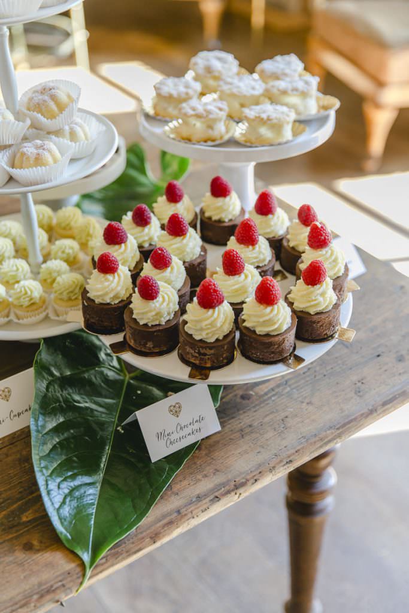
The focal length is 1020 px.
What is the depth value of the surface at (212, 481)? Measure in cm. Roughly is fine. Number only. 106
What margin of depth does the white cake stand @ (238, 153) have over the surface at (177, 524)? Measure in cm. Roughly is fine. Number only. 23
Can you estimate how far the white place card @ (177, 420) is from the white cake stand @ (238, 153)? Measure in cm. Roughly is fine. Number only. 37
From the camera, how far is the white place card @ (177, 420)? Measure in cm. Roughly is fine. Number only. 108
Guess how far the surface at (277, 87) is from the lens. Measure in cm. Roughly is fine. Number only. 136
